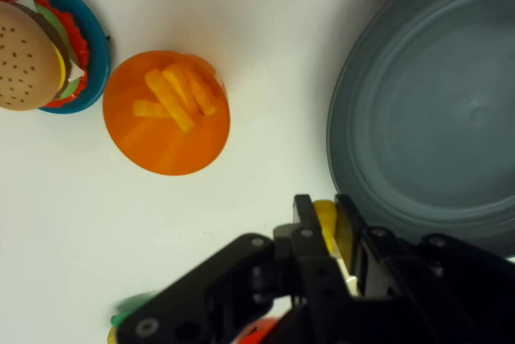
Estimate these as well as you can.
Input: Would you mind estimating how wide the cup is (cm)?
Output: 7.9 cm or so.
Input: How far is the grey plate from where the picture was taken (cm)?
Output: Its depth is about 28.8 cm.
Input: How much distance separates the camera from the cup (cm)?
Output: Depth: 23.7 cm.
